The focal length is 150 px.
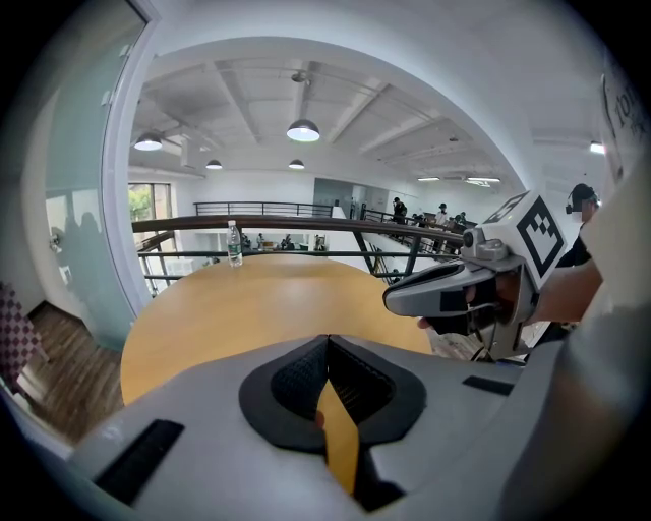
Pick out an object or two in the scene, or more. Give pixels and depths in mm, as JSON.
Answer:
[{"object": "bottle", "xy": [235, 245], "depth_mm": 683}]

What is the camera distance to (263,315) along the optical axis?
16.87 inches

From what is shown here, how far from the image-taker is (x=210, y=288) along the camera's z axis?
51.3cm

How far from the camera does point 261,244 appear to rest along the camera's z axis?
20.074ft

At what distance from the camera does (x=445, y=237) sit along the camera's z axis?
1.192 metres

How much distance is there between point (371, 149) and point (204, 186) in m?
7.070

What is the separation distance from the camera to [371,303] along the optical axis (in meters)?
0.531

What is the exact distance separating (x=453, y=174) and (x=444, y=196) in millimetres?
1200

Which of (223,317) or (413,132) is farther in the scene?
(413,132)

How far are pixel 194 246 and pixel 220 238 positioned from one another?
116.0 centimetres

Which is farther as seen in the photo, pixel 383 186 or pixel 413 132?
pixel 383 186

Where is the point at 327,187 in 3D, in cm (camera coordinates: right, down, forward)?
(13.9, -297.2, 618.7)

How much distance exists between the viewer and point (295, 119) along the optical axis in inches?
141.39

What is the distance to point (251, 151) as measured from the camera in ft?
16.911

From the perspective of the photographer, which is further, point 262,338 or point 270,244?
point 270,244

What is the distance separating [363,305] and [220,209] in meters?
7.299

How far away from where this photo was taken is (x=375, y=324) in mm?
434

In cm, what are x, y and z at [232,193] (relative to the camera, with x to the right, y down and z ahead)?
(-389.3, -270.8, 568.3)
